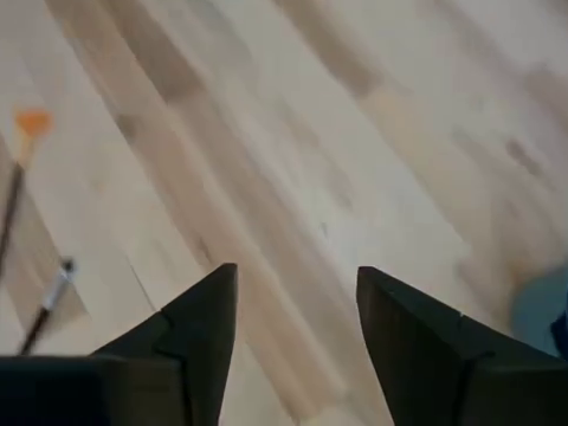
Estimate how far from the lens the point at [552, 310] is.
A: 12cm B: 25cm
B
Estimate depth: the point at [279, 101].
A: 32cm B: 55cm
A
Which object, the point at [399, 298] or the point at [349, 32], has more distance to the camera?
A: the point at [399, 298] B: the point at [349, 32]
B
